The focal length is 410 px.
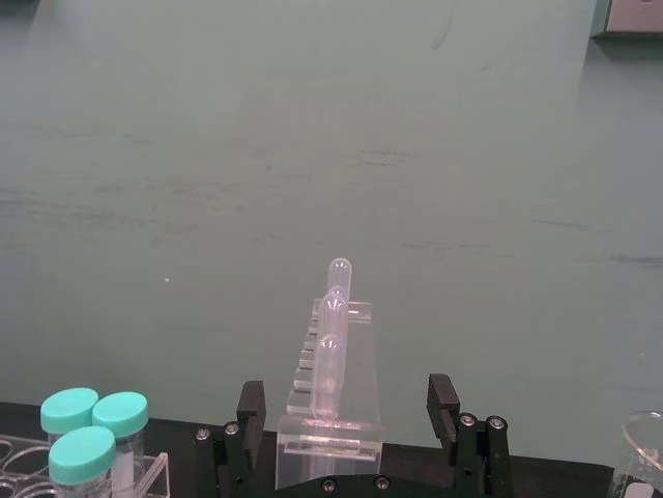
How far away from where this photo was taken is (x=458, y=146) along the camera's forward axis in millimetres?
610

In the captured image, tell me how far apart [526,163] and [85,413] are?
2.037ft

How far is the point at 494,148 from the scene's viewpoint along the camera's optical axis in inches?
23.96

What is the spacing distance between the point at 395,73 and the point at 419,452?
49.9 centimetres

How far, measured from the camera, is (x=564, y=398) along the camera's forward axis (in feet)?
2.33

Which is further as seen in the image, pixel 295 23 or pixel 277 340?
pixel 277 340

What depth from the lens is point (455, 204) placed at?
0.63m

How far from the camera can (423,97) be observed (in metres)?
0.60

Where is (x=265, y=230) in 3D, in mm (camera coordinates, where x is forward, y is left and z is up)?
(667, 104, 31)

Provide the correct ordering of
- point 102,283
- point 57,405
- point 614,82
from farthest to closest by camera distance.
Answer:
1. point 102,283
2. point 614,82
3. point 57,405

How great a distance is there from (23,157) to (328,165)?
1.658ft

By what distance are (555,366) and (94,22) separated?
917 mm

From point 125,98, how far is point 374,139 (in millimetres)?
390

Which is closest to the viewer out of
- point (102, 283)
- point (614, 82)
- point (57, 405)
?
point (57, 405)

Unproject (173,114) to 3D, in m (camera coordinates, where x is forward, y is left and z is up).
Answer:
(0.628, 0.241, 0.209)

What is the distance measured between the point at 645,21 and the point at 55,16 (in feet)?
2.73

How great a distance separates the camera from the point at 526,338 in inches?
26.76

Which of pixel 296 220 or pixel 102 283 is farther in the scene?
pixel 102 283

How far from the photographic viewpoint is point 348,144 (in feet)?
2.03

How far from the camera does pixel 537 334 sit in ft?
2.22

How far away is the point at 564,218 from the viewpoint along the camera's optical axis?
62.6 cm

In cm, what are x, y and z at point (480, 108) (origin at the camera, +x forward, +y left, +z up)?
(59.7, -22.2, 20.8)

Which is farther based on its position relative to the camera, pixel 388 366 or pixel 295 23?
pixel 388 366
